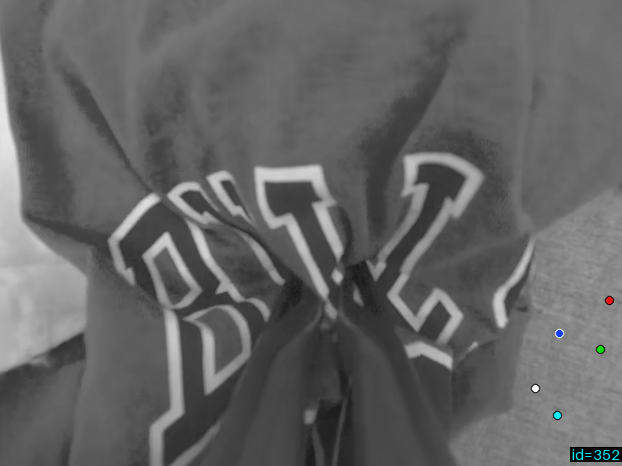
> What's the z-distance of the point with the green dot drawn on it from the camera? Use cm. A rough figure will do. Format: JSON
{"value_cm": 9}
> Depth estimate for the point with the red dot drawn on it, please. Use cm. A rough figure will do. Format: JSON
{"value_cm": 9}
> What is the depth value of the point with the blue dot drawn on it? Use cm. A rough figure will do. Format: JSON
{"value_cm": 9}
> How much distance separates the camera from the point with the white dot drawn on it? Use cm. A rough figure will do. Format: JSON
{"value_cm": 9}
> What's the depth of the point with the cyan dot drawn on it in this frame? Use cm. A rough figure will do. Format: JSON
{"value_cm": 9}
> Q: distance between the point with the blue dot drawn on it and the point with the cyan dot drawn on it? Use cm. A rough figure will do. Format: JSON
{"value_cm": 2}
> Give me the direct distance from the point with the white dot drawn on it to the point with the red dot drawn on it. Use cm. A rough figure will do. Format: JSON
{"value_cm": 3}
